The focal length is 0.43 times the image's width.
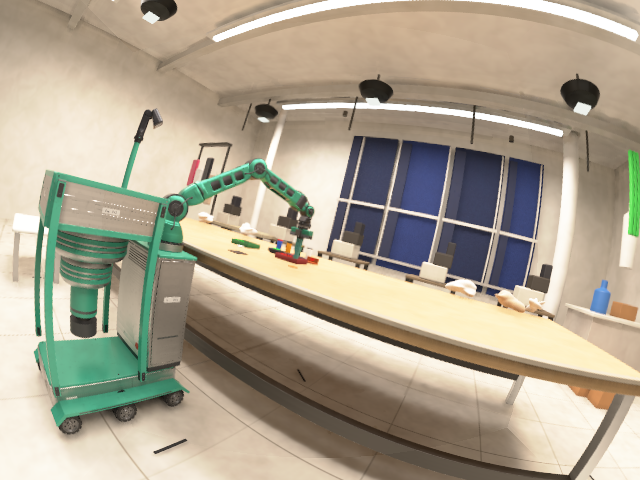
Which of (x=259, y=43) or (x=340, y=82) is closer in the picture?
(x=259, y=43)

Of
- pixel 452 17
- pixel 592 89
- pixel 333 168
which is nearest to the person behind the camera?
pixel 592 89

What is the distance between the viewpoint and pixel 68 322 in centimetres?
131.2

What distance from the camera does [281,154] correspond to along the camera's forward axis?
7.389 m

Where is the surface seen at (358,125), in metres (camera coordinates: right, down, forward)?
(0.948, -2.819, 6.394)

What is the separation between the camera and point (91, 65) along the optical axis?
3.278 metres

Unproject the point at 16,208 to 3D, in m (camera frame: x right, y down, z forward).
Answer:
(-5.395, -0.560, 2.763)

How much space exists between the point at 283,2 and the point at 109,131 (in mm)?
4113

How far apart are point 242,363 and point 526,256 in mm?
5382

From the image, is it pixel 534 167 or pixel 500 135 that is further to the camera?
pixel 500 135

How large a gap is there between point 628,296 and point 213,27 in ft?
27.662

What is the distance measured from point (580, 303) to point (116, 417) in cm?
681.1

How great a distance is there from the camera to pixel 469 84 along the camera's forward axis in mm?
3545

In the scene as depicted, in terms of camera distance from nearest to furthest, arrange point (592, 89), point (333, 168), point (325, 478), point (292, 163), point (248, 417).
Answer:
1. point (325, 478)
2. point (248, 417)
3. point (592, 89)
4. point (333, 168)
5. point (292, 163)

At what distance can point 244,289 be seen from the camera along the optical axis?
3.767m

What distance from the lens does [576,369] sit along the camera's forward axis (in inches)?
20.29

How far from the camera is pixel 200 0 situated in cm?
272.6

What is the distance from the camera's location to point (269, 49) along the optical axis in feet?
13.148

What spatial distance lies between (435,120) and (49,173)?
241.50 inches

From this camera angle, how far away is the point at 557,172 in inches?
164.19

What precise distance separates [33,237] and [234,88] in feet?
17.503

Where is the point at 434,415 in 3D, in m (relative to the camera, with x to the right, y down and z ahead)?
(0.778, 1.192, 1.513)

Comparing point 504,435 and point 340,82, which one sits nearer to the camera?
point 504,435
